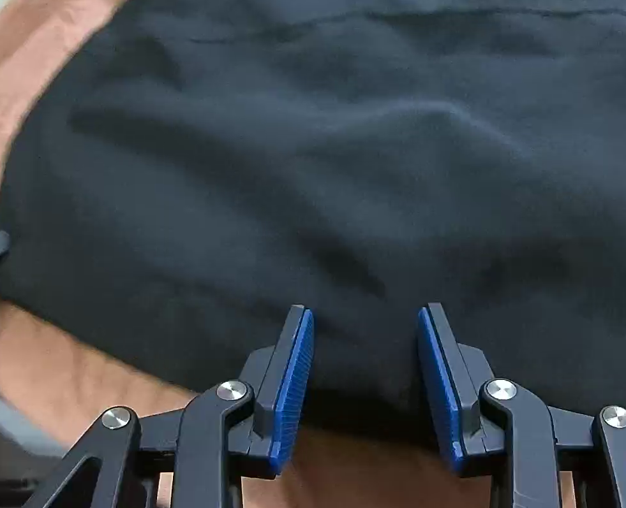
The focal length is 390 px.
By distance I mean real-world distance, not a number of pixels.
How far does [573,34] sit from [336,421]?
0.681 ft

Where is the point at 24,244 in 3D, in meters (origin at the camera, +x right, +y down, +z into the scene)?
(-0.185, 0.000, 0.201)

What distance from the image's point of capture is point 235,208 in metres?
0.162

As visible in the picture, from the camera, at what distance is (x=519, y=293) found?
0.380 ft

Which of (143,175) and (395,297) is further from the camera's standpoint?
(143,175)

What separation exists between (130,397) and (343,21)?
8.96 inches

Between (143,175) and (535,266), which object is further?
(143,175)

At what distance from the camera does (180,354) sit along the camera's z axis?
151 mm

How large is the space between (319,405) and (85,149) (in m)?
0.206

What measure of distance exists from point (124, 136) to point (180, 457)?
198 mm

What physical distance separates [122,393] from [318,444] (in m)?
0.100

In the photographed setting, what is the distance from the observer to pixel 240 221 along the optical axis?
15.8 centimetres

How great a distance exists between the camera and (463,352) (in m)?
0.091

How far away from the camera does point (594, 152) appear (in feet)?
0.392

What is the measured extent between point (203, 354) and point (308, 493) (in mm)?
68

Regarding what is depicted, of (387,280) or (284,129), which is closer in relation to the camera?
(387,280)

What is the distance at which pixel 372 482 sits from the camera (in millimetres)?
128

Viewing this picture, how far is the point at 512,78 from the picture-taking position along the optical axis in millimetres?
144

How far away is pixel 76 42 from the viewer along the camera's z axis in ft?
1.248

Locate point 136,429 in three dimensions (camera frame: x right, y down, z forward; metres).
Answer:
(-0.038, 0.037, 0.071)

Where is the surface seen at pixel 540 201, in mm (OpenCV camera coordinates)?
(78, -17, 119)

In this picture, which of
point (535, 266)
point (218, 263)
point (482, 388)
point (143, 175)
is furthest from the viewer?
point (143, 175)

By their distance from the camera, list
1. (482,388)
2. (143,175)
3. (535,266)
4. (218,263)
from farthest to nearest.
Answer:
(143,175) > (218,263) > (535,266) > (482,388)
